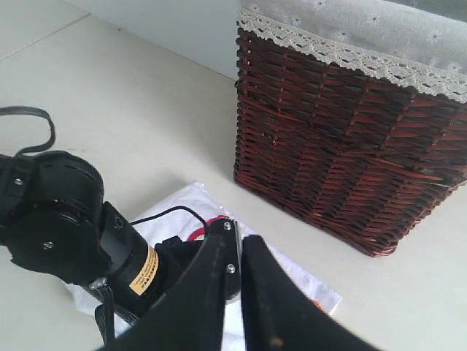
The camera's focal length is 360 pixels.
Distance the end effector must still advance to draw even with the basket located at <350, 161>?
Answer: approx. 298 millimetres
